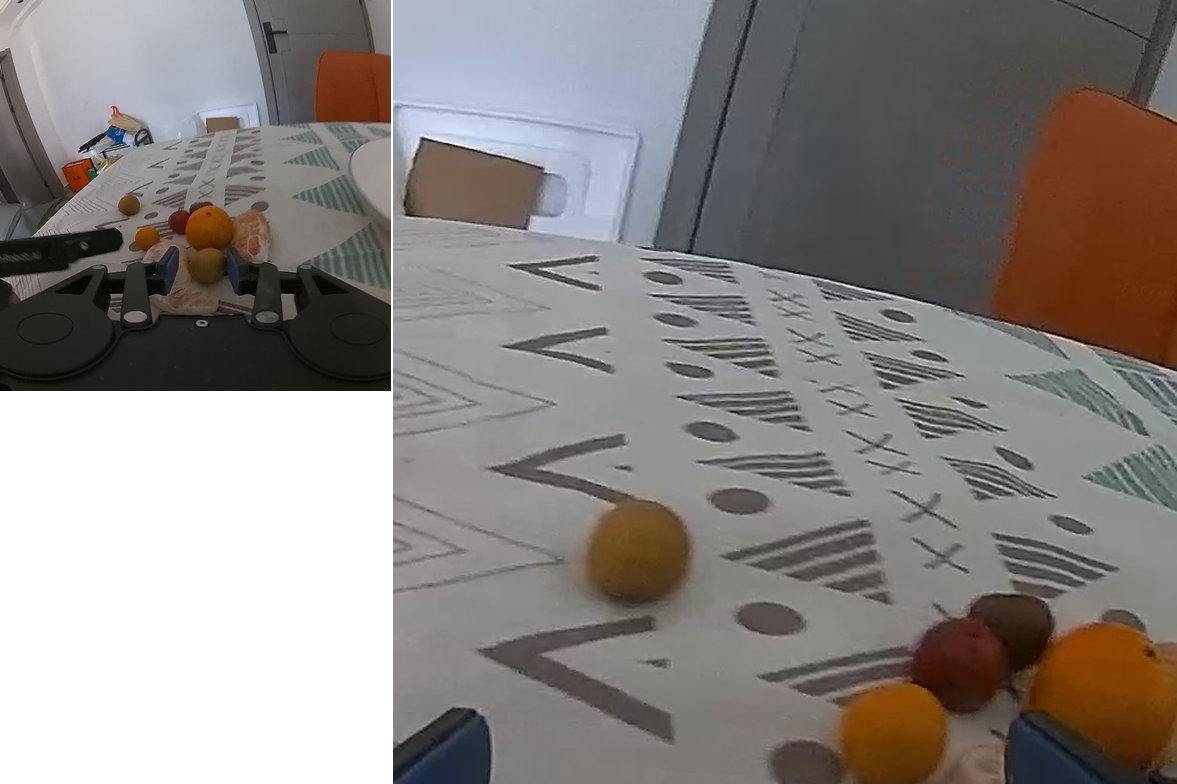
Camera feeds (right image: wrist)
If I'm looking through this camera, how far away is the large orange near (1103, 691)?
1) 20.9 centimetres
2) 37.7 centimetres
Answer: 1) 20.9 centimetres
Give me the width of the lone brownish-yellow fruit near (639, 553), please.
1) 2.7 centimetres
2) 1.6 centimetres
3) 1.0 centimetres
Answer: 1) 2.7 centimetres
